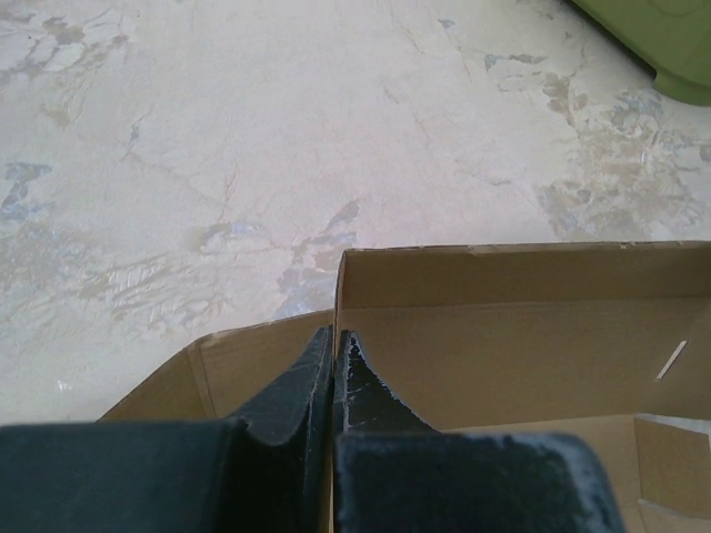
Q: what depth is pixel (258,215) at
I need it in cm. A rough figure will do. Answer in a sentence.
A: Pixel (258,215) has a depth from the camera of 32 cm.
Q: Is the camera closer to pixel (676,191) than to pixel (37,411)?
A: no
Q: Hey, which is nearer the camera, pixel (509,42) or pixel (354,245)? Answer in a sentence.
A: Looking at pixel (509,42) and pixel (354,245), the camera sits closer to pixel (354,245).
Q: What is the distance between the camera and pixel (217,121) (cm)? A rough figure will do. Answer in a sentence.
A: The photo places pixel (217,121) at a depth of 36 cm.
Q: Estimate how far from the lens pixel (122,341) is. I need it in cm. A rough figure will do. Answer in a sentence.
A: Seen from the camera, pixel (122,341) lies at a depth of 27 cm.
